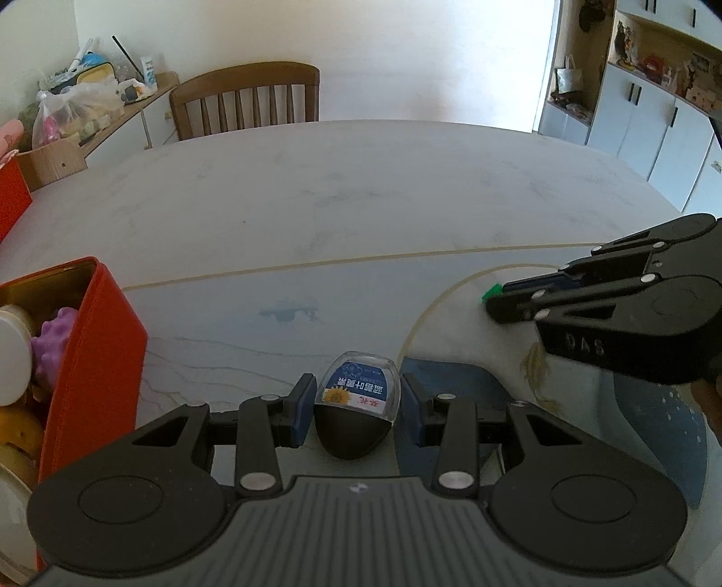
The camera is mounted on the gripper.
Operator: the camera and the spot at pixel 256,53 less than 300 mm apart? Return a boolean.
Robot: False
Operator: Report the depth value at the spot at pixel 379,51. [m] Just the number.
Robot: 0.847
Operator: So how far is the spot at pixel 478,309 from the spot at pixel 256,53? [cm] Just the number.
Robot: 103.3
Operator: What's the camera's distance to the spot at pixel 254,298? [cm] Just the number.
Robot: 21.2
